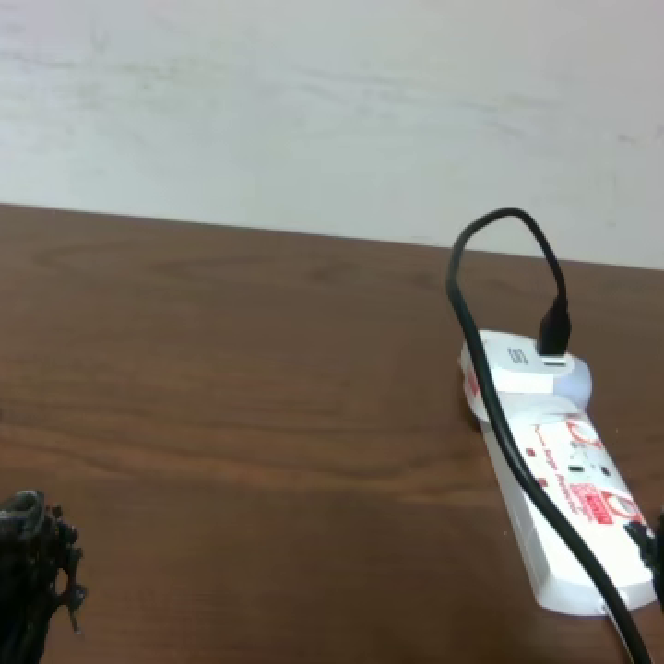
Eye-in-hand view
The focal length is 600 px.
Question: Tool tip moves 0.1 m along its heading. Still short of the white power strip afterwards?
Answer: Yes.

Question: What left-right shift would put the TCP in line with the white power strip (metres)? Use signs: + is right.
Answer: 0.108

